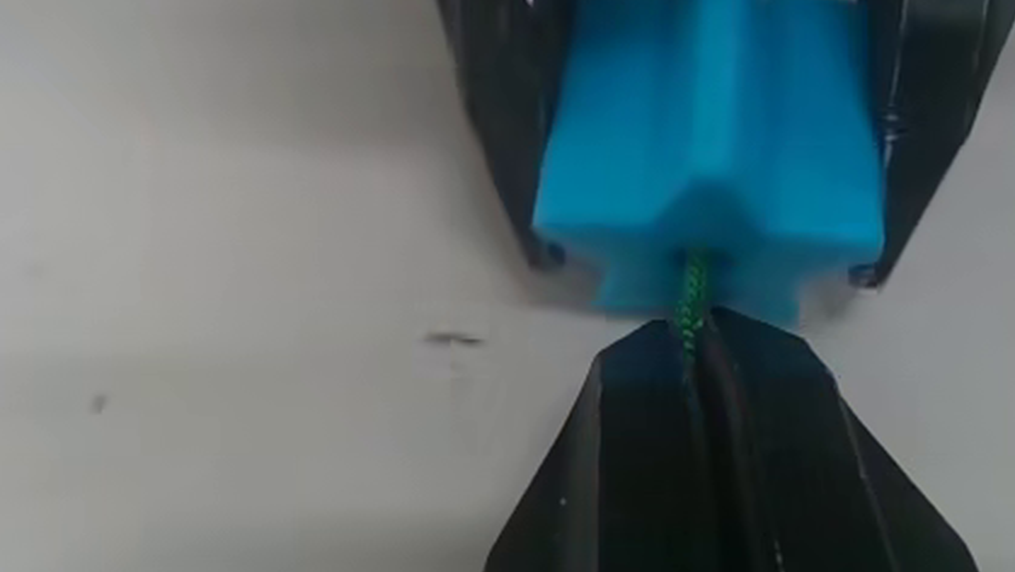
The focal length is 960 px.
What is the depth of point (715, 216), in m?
0.079
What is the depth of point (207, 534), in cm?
8.5
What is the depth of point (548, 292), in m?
0.099
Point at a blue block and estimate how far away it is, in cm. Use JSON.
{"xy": [710, 129], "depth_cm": 7.7}
